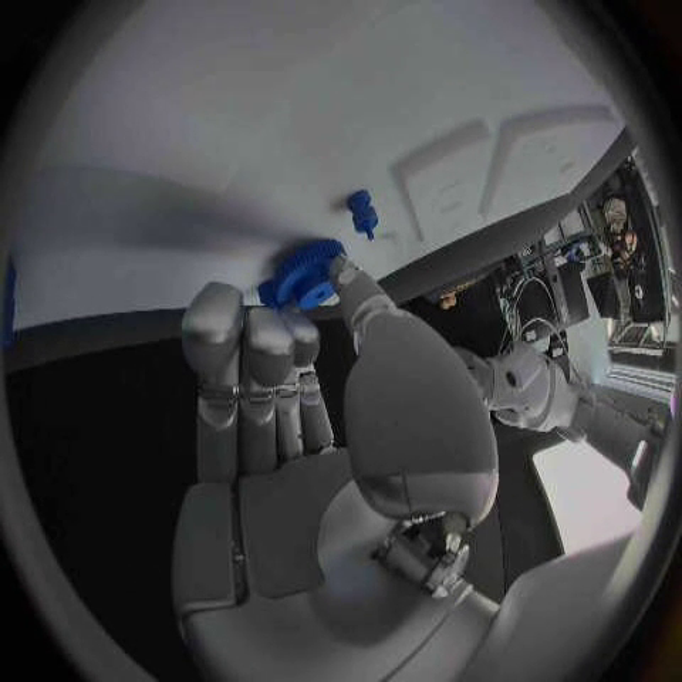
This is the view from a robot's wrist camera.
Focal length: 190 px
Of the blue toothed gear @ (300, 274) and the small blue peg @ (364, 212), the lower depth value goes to the small blue peg.
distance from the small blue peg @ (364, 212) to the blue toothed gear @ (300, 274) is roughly 2 inches
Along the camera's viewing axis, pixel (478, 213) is 5 inches out.
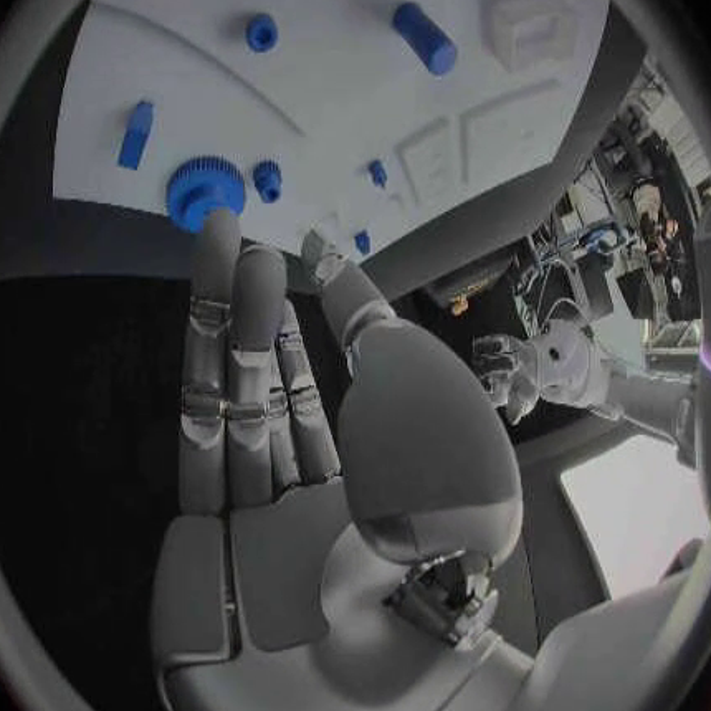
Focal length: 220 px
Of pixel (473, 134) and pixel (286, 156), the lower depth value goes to pixel (286, 156).
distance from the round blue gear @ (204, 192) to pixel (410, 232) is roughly 12 inches
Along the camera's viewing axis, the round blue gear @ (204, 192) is 4 inches out.
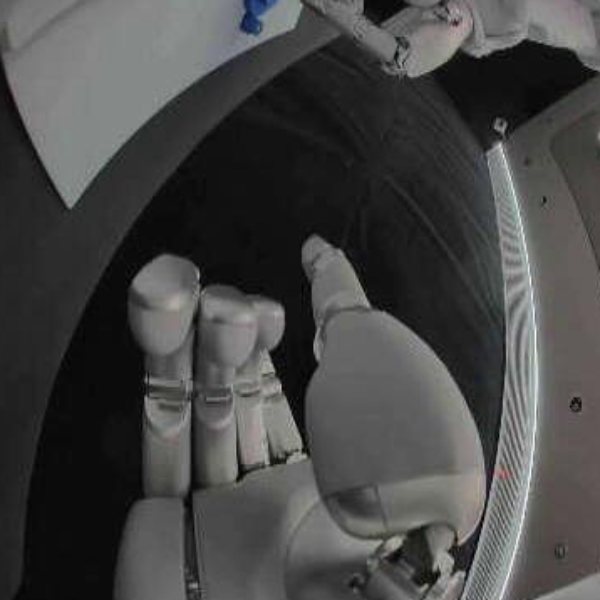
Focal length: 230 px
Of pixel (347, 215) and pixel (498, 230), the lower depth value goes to pixel (347, 215).
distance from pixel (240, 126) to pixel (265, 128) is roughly 4 inches
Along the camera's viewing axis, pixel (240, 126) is 27 inches out.
